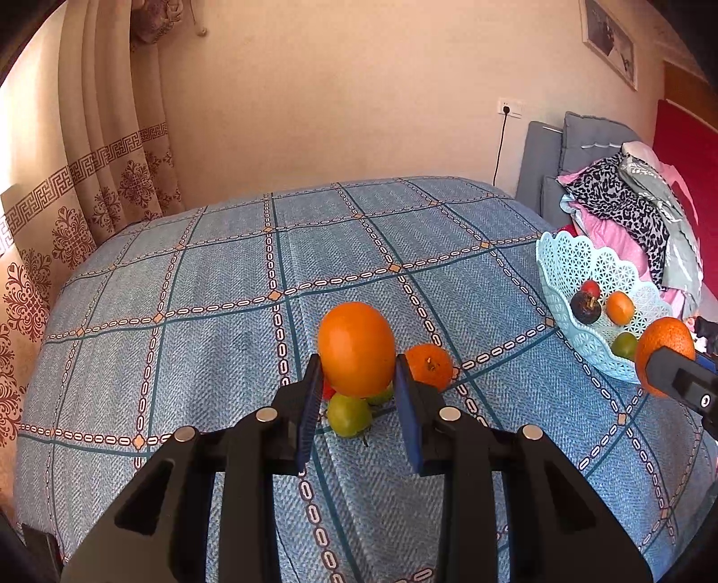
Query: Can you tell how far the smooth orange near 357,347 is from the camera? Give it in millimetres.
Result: 110 millimetres.
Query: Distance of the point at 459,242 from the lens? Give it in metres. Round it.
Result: It's 0.33 metres away.
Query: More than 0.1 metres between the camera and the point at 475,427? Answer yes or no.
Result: No.
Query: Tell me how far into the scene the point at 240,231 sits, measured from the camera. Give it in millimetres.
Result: Depth: 349 millimetres.
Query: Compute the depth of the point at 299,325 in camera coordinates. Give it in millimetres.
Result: Approximately 234 millimetres.
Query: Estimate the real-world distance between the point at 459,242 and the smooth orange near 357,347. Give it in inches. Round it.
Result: Approximately 10 inches.
